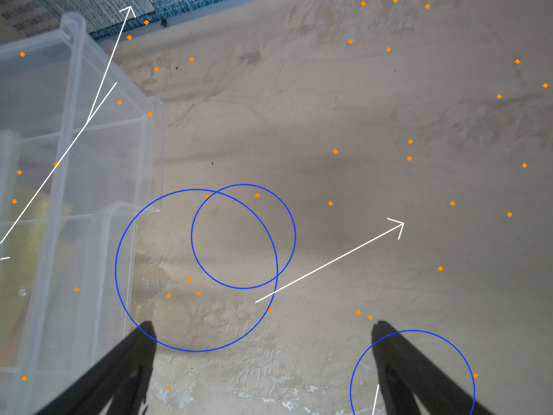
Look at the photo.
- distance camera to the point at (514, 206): 16.5 cm
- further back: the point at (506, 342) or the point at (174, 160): The point at (174, 160)
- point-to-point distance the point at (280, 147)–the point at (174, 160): 10.6 cm
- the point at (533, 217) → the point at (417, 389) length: 16.2 cm
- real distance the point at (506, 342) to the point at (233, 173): 21.7 cm
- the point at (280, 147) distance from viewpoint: 20.7 cm
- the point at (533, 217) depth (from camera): 16.2 cm
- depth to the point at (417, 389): 7.1 cm
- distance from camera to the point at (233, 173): 21.0 cm
